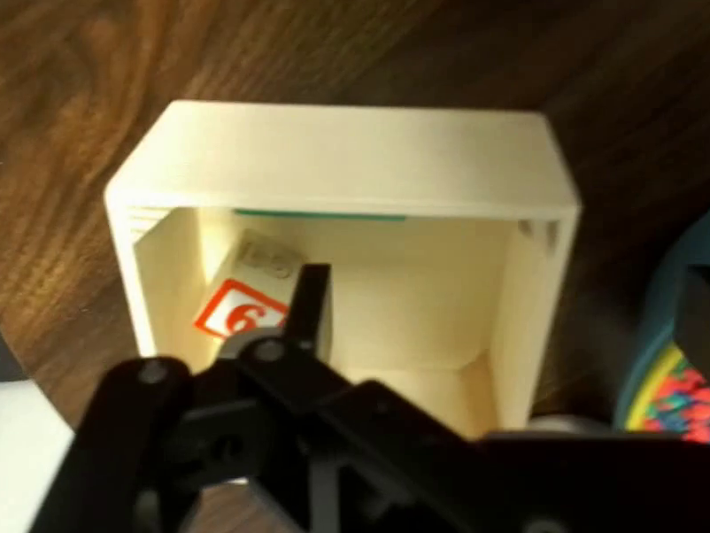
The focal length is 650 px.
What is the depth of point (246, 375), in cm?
10.9
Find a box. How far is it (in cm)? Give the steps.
Location: (413, 195)
Endpoints: (111, 180), (558, 289)
Size in pixels = sqrt((558 - 111)**2 + (289 - 180)**2) = 460 px
Physical size ~ 13.5 cm
Depth = focal length * physical size / size in pixels = 650 * 13.5 / 460 = 19.1 cm
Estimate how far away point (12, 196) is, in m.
0.258
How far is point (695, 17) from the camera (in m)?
0.212
